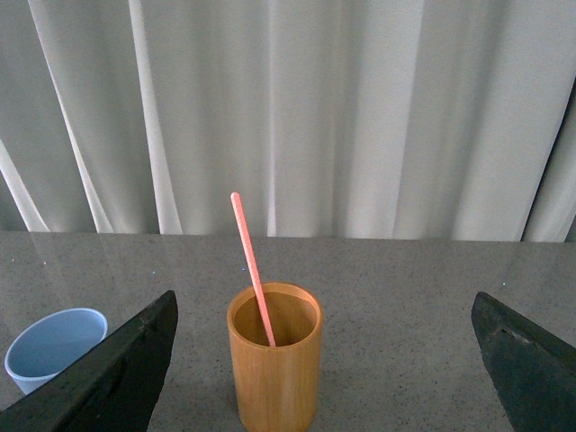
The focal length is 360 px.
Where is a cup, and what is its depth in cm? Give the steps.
Pixel: (274, 378)
Endpoints: (231, 356), (319, 356)
Size in pixels = 319 - 231 = 88 px
True size: about 7.5 cm
Distance = focal length * true size / size in pixels = 360 * 7.5 / 88 = 30.7 cm
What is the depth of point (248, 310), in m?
0.333
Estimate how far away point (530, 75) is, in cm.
50.4
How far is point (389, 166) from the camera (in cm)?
57.7
